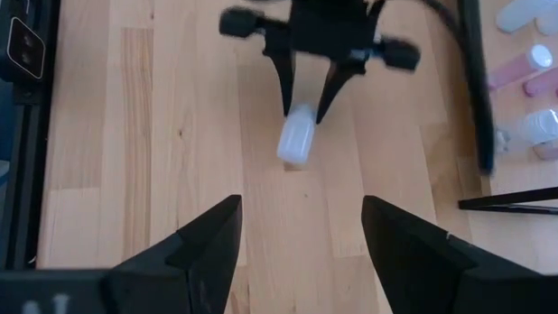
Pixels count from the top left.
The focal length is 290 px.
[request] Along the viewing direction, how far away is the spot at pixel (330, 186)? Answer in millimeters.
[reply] 342mm
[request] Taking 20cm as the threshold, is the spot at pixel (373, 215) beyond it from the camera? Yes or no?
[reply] No
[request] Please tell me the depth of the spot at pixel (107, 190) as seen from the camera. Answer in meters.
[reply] 0.291m
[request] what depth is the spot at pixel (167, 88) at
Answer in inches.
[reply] 12.8in
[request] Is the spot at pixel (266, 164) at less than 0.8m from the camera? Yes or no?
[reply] Yes
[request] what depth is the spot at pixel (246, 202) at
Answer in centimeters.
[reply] 31.7cm
